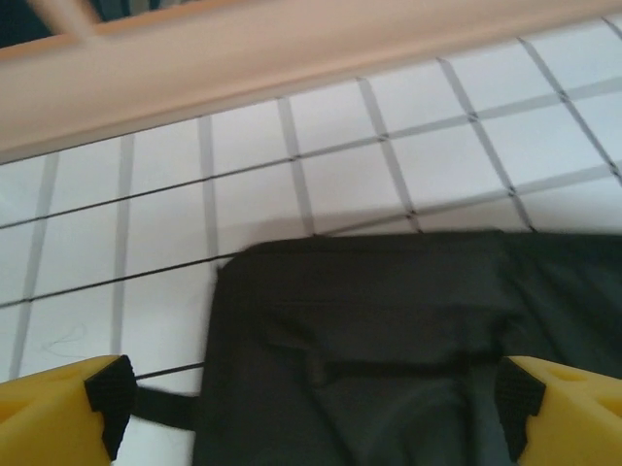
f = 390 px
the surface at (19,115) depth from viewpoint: 18.7 inches
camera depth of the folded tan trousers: folded tan trousers not found
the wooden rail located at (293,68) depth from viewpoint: 18.9 inches
